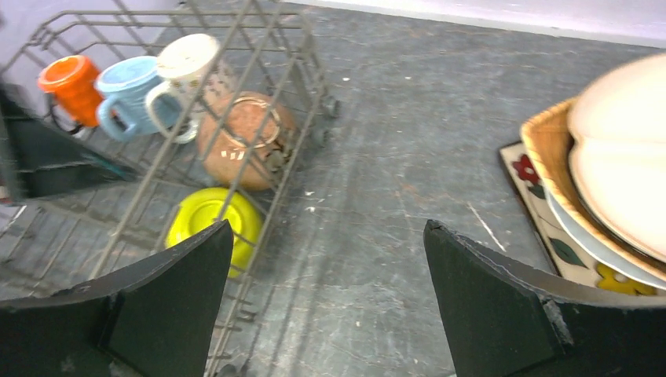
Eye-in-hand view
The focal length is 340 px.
1. side-to-side offset of the plates near <620, 181> from fingertips
[1] 25 centimetres right
[2] 25 centimetres left
[1] 25 centimetres right
2. What depth would a depth sensor at the camera report for the plates near <620, 181>?
[1] 127 centimetres
[2] 60 centimetres
[3] 29 centimetres
[3] 29 centimetres
